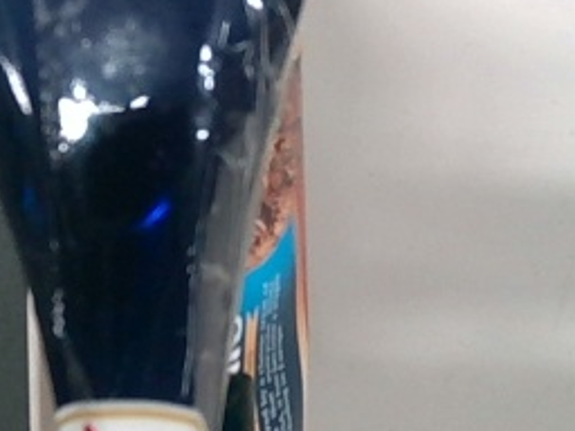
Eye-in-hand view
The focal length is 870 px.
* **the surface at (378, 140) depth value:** 23.4 centimeters.
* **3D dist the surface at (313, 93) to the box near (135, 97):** 15.2 centimeters.
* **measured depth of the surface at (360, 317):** 24.6 centimeters.
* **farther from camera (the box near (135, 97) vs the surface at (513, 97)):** The surface at (513, 97).
